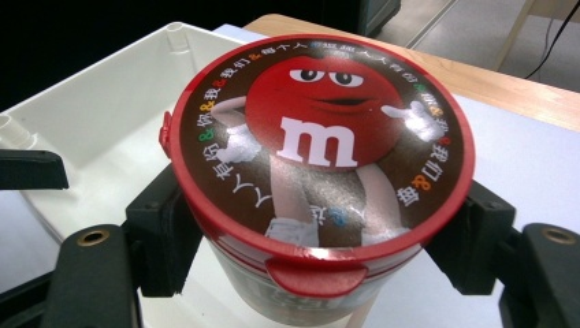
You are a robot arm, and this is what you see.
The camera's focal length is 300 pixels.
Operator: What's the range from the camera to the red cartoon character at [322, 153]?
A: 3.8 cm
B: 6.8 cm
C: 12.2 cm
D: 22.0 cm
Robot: B
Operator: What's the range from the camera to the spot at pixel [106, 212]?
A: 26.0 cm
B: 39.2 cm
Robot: A
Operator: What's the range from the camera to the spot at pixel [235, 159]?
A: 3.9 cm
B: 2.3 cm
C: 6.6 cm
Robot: C
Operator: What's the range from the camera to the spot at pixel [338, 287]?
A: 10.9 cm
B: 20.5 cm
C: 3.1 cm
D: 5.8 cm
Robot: D
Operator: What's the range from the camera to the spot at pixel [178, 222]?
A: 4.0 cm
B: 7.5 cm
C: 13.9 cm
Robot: B
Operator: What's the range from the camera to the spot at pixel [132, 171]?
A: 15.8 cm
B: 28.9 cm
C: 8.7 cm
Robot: B
